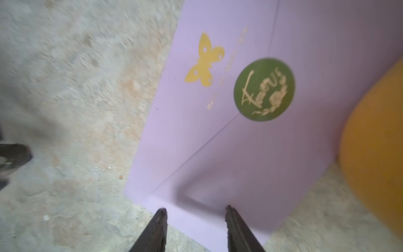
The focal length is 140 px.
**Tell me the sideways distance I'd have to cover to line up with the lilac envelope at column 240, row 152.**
2.8 cm right to line up with the lilac envelope at column 240, row 152.

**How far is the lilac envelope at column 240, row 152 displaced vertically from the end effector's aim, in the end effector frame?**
Offset is 3.6 cm up.

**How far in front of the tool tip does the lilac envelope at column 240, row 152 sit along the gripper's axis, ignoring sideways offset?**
Around 1.5 cm forward.

